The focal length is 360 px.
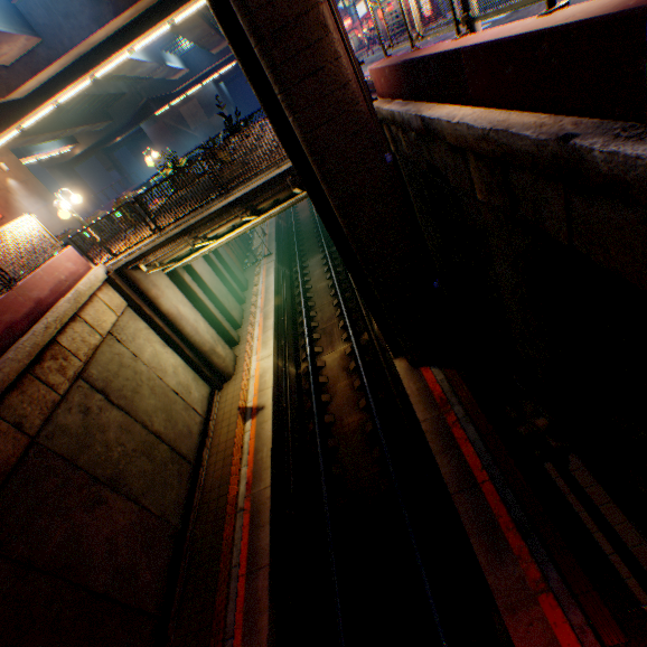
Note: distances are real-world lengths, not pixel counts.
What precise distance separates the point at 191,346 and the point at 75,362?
15.7ft

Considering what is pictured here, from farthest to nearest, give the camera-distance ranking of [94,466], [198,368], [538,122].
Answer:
[198,368]
[94,466]
[538,122]

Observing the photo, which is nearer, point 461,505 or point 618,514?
point 618,514

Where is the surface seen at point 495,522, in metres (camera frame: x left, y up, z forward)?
(-3.30, -3.82, 6.76)

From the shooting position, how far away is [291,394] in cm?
1406

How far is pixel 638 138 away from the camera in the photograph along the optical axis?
2.68 meters

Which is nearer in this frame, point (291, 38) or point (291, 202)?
point (291, 38)

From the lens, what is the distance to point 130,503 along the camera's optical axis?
29.2 feet

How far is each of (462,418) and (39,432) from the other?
31.2ft

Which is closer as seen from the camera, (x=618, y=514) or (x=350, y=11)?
(x=618, y=514)

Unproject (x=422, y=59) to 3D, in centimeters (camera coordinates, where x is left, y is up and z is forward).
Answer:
(-171, 454, 619)

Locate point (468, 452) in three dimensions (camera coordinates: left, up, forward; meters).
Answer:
(-3.28, -2.93, 8.00)

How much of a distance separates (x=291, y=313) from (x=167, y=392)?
28.3 ft

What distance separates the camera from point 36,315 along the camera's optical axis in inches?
360

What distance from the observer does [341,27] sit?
7335 millimetres

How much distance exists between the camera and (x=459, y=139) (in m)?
5.28

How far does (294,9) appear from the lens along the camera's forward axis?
6.06 m

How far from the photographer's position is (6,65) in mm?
16252

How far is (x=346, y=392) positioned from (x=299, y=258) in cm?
1363

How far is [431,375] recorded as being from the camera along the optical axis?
1015cm

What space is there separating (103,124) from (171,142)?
45.6ft

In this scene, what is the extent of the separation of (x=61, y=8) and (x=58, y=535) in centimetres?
2024

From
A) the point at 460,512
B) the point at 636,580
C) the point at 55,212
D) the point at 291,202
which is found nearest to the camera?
the point at 636,580
